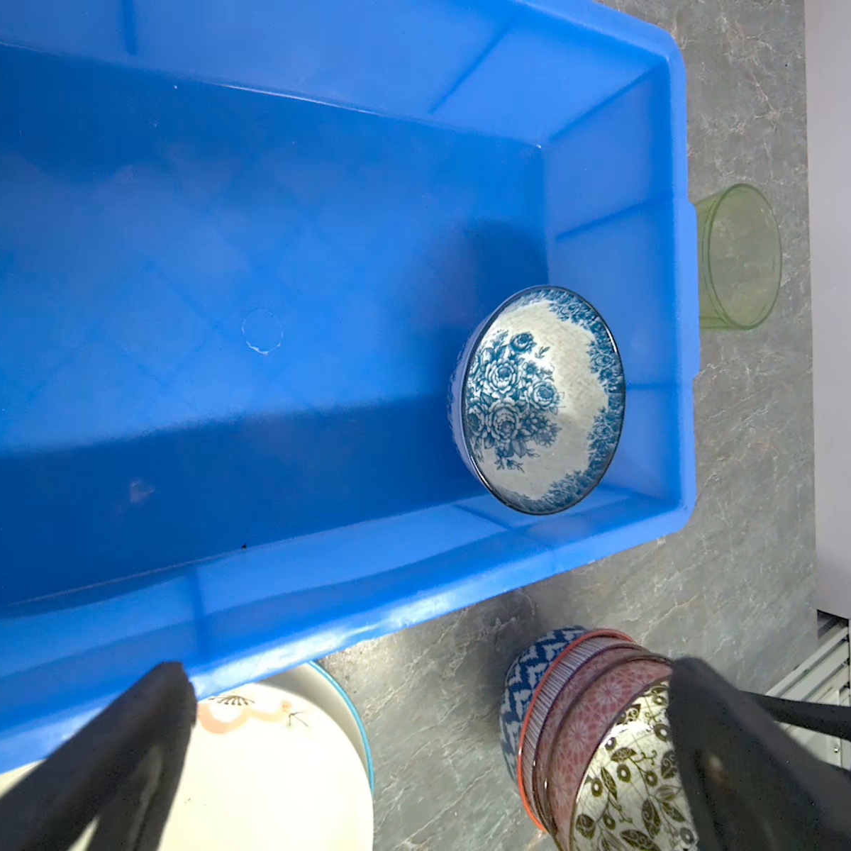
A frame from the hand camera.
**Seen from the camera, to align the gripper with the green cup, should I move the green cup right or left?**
left

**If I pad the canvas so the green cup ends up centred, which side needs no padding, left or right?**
left

